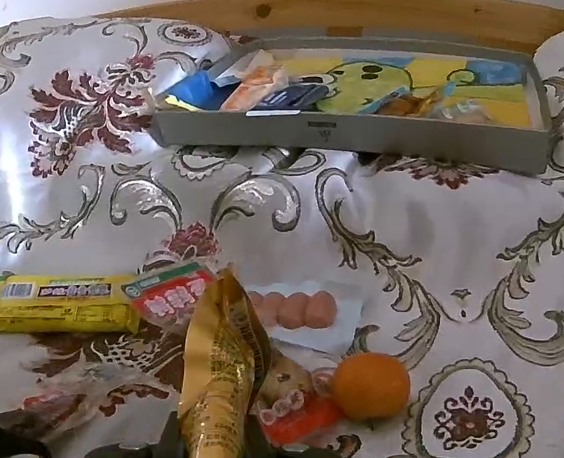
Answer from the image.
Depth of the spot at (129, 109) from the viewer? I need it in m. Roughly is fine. 0.48 m
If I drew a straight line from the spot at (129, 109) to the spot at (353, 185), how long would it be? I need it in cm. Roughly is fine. 26 cm
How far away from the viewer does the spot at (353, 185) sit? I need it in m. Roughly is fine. 0.35 m
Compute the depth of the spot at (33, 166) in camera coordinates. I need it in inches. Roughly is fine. 17 in
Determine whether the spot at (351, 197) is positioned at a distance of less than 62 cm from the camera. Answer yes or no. Yes
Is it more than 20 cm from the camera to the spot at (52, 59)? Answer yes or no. Yes
